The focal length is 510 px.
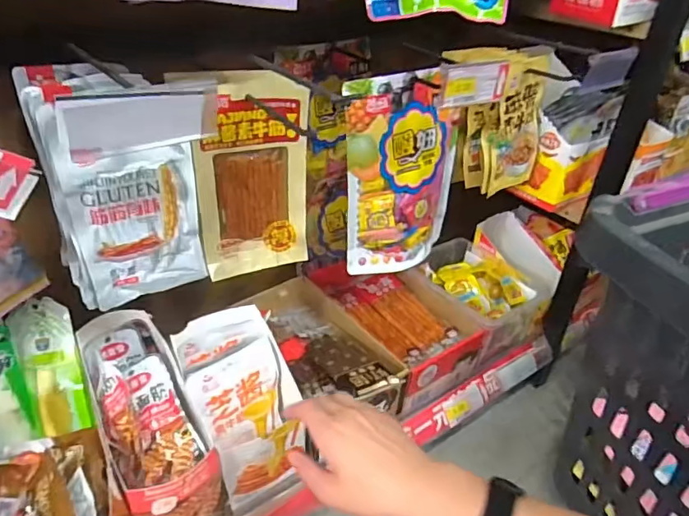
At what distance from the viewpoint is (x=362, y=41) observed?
734 mm

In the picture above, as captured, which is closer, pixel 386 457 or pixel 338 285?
pixel 386 457

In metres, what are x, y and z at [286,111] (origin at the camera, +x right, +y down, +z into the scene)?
(-0.061, -0.153, 0.533)

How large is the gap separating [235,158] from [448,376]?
0.445 metres

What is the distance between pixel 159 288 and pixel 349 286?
1.278ft

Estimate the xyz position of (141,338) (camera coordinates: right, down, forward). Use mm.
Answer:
(-250, 100, 629)

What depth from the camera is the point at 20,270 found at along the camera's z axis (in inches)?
20.16

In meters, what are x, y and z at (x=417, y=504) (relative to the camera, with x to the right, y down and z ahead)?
(0.055, 0.186, 0.385)

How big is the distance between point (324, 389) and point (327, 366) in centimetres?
3.1

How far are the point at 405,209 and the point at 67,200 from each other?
1.276ft

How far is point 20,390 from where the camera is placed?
569 millimetres

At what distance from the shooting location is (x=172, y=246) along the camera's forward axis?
1.621 ft

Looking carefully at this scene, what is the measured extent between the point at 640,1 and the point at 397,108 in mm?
333

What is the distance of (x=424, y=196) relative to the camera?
672 mm

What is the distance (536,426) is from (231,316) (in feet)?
1.852

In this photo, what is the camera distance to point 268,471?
0.604 metres

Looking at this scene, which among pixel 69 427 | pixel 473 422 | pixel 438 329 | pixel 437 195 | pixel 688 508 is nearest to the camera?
pixel 688 508

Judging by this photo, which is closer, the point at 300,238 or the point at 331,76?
the point at 300,238

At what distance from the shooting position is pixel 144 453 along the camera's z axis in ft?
1.782

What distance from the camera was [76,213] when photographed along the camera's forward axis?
43.0cm

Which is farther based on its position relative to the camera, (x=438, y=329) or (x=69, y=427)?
(x=438, y=329)

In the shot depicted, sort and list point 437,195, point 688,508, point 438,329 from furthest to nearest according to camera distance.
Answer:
point 438,329 > point 437,195 > point 688,508

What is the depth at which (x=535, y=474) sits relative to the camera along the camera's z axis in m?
0.768
